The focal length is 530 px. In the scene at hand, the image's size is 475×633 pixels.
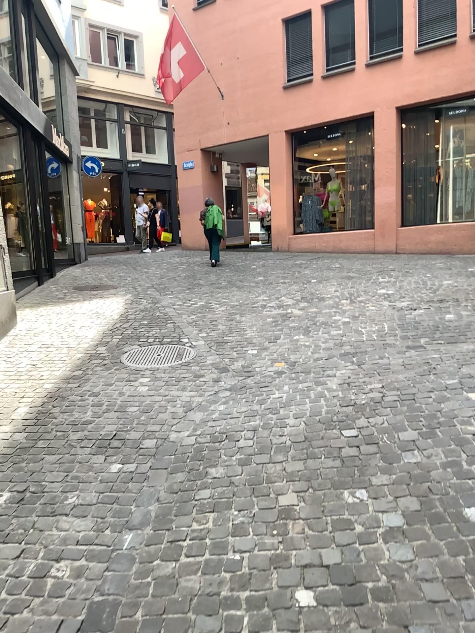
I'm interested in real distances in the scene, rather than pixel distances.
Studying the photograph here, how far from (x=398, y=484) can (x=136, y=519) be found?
1259 millimetres

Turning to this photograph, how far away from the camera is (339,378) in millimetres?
4000

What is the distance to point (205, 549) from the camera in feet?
7.36

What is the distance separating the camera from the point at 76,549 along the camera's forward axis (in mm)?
2320

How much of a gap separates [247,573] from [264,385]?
2.04 m

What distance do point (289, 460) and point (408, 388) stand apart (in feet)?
3.89

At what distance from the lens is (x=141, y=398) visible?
13.1ft

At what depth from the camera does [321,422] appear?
3.27m

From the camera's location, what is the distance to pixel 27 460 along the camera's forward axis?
312cm

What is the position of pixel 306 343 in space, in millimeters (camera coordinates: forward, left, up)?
(4992, -666, -324)

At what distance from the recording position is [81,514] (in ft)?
8.43

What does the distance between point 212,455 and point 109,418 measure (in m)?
0.96

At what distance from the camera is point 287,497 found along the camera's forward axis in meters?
2.54

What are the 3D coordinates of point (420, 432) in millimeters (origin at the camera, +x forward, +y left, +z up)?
(2957, -1033, -692)

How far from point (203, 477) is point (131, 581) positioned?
781 millimetres

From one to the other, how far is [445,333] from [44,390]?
3461 millimetres

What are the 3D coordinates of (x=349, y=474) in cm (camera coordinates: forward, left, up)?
(265, -57, -83)

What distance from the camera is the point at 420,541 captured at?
6.93ft
